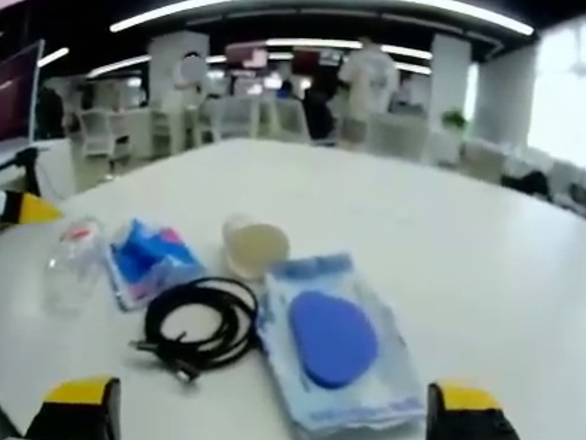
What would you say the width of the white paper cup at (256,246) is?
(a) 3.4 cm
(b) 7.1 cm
b
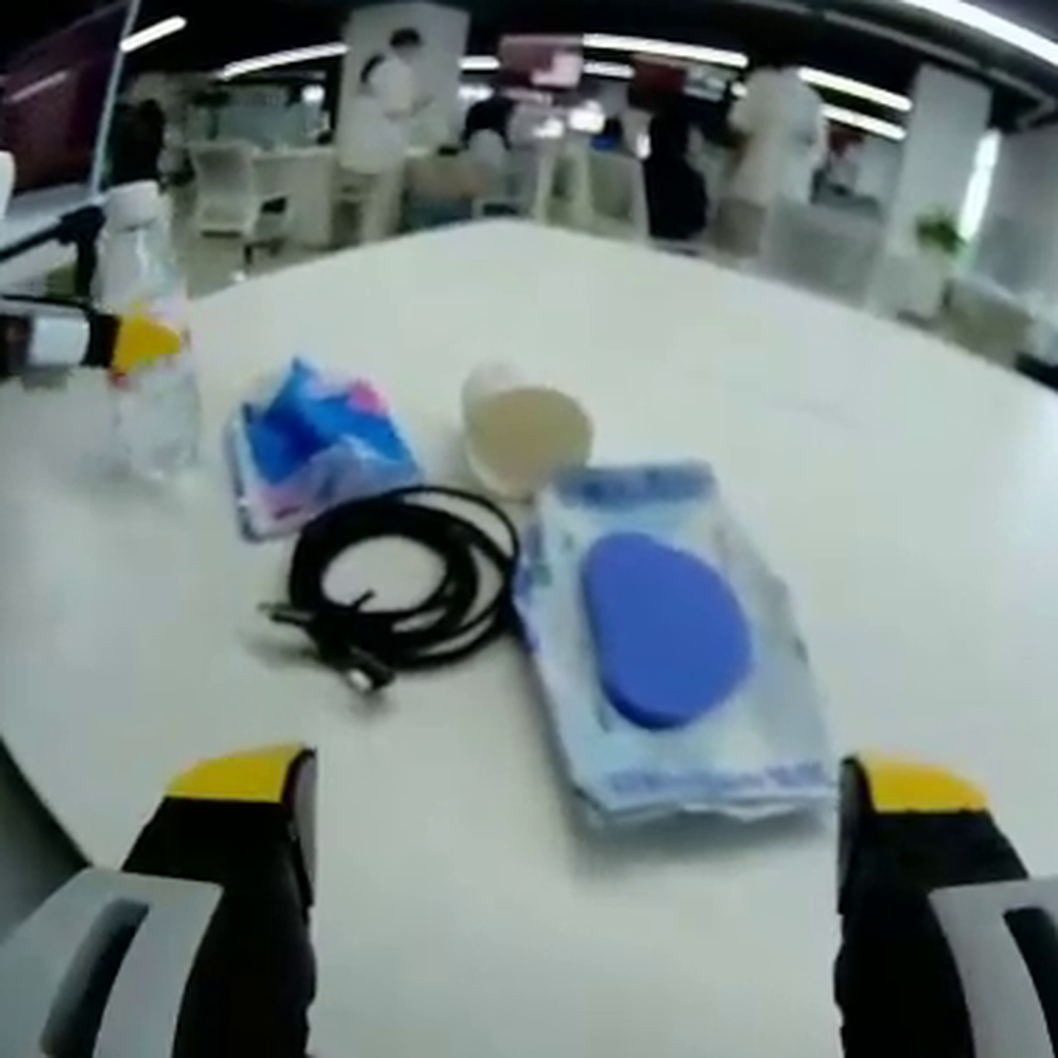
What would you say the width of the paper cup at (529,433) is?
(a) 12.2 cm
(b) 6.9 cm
b
